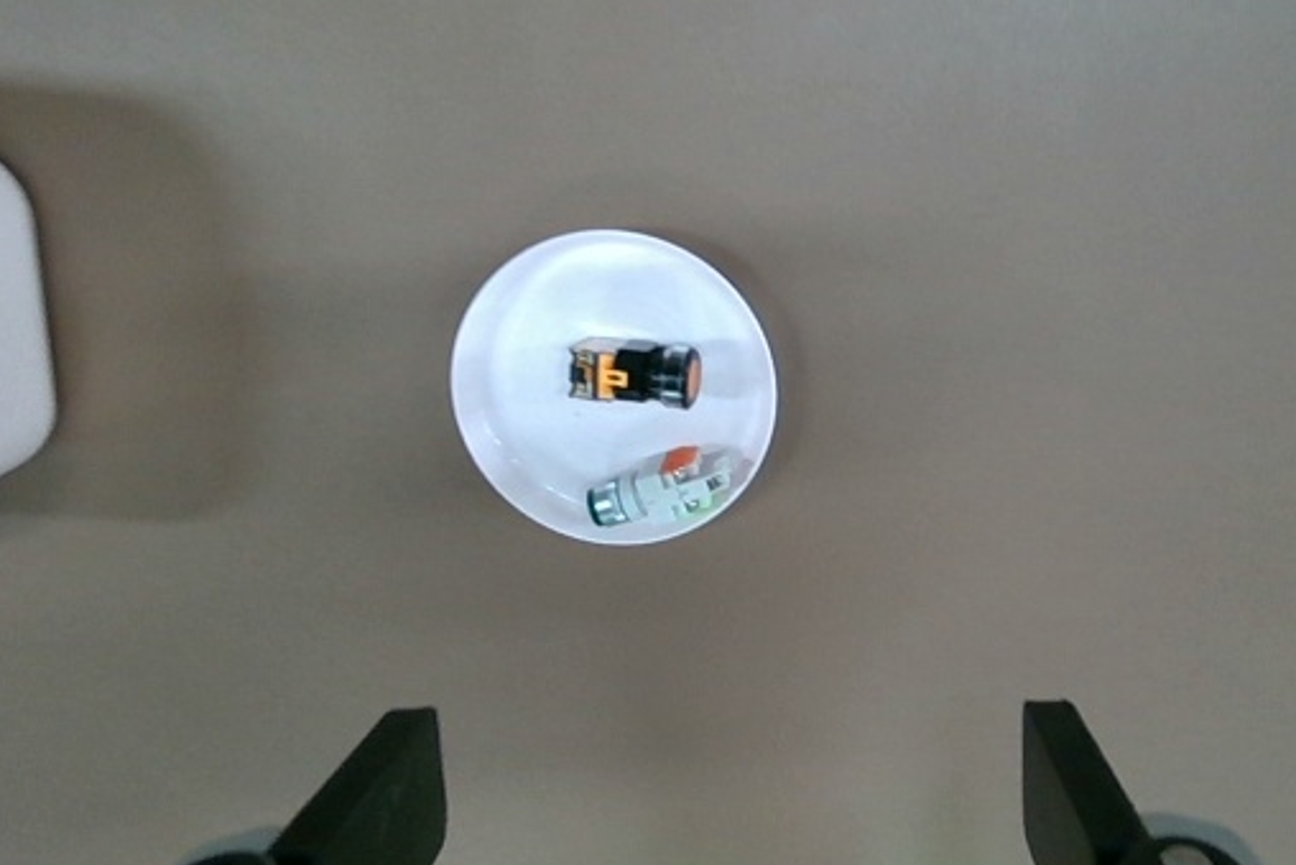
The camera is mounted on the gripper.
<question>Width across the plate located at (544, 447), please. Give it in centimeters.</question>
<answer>About 18 centimeters across.</answer>
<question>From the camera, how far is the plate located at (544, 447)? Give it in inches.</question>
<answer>The depth is 23 inches.</answer>
